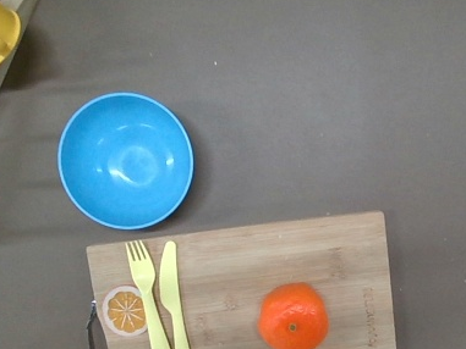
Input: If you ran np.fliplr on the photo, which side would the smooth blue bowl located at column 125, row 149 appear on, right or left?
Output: right
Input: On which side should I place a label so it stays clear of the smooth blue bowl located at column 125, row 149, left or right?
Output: right
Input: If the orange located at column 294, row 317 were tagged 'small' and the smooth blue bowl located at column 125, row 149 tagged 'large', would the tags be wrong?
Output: no
